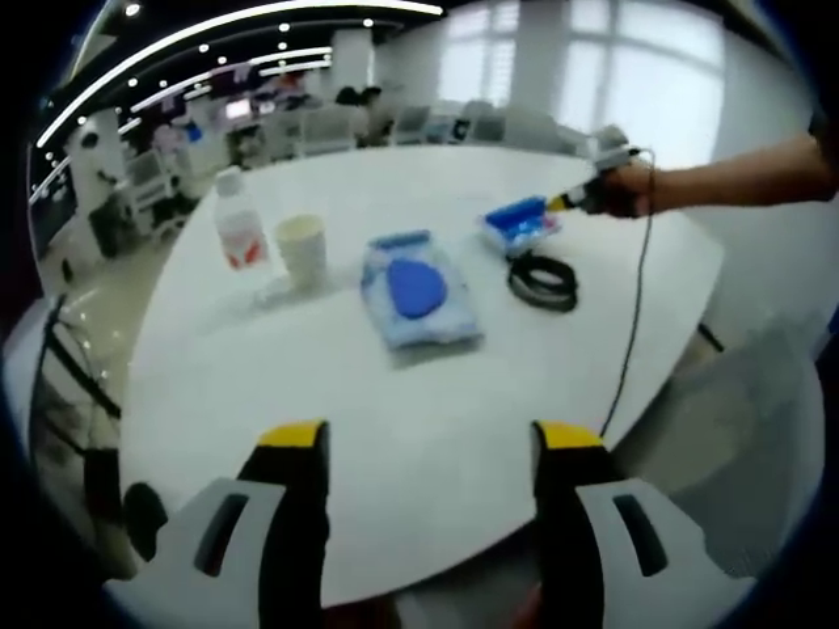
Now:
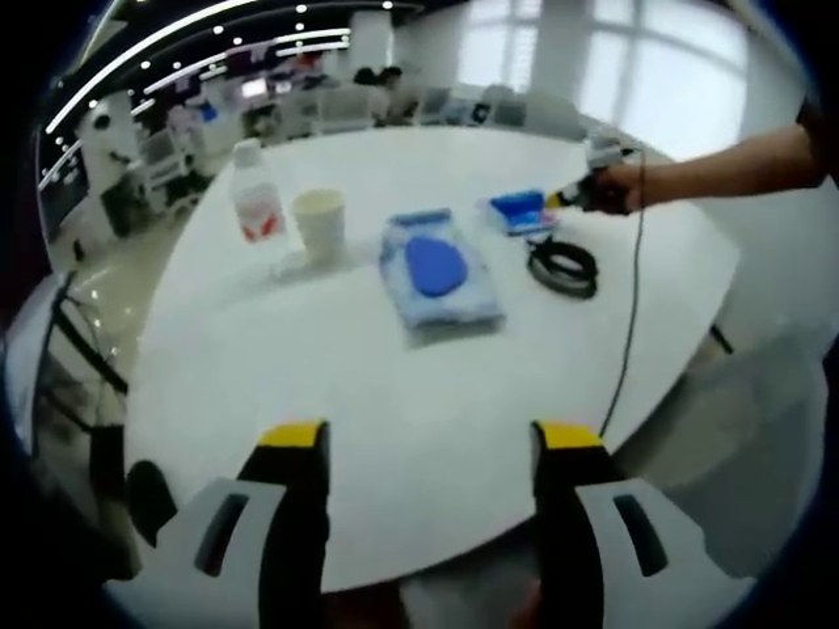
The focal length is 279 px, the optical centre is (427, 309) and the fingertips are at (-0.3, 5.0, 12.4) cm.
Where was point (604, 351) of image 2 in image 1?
[587, 362]
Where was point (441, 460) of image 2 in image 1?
[431, 475]
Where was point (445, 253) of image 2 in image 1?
[425, 274]
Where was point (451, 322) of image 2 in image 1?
[432, 342]
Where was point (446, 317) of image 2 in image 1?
[427, 338]
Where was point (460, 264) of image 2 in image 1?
[440, 284]
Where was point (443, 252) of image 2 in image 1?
[423, 273]
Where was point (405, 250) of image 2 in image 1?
[386, 273]
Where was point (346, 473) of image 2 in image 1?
[343, 487]
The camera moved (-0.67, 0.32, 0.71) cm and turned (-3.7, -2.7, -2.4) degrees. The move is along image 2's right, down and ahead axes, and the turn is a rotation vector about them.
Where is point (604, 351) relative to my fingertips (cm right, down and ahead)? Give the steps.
Same point in image 1: (587, 362)
Lens distortion: too large to triangulate
Depth by eye ~ 27.7 cm
Right of the camera ~ 20.8 cm
Down from the camera ~ 4.9 cm
Offset = (right, down, depth) - fingertips = (20.8, 4.9, 27.7) - (-0.3, 5.0, 12.4) = (21.1, -0.1, 15.3) cm
Between the fingers? no
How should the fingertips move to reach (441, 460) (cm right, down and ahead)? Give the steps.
Same point in image 1: (431, 475)
Lens distortion: too large to triangulate
Depth by eye ~ 19.6 cm
Right of the camera ~ 1.1 cm
Down from the camera ~ 11.9 cm
Offset = (right, down, depth) - fingertips = (1.1, 11.9, 19.6) - (-0.3, 5.0, 12.4) = (1.4, 6.9, 7.2) cm
Between the fingers? no
